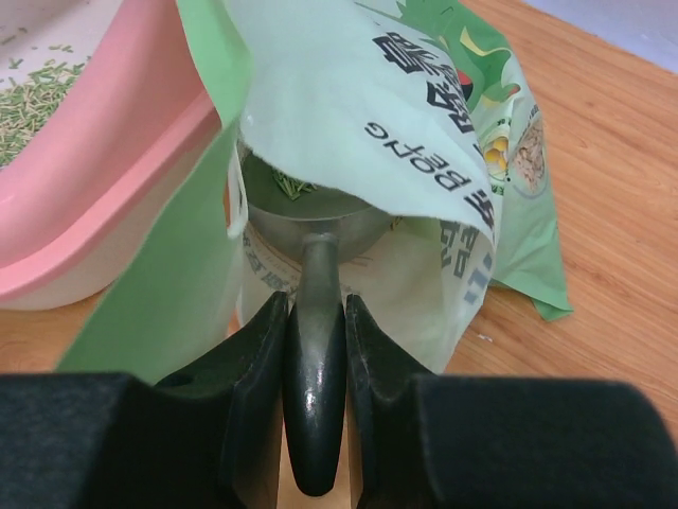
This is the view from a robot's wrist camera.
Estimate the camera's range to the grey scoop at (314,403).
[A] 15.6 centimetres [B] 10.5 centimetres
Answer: B
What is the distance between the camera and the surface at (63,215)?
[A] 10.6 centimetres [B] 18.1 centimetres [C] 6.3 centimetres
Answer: B
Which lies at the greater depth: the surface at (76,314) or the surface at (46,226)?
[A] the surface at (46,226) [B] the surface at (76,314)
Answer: B
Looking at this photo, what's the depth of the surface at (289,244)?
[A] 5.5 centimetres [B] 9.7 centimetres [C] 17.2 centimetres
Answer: C
